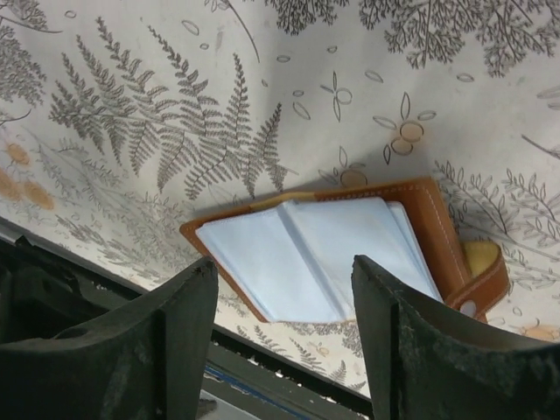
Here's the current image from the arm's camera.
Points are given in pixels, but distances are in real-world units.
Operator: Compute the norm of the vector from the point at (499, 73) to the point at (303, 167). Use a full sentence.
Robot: The real-world distance between the point at (499, 73) and the point at (303, 167) is approximately 3.6in.
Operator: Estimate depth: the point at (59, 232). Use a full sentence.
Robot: The camera is separated from the point at (59, 232) by 13.0in.
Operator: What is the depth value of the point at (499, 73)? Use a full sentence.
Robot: The distance between the lens and the point at (499, 73) is 5.2in.
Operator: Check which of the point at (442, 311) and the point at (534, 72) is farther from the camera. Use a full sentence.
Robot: Out of the point at (442, 311) and the point at (534, 72), the one further from the camera is the point at (534, 72).
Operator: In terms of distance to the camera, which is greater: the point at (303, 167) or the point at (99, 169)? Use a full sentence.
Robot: Measured from the camera, the farther of the point at (303, 167) and the point at (99, 169) is the point at (99, 169).
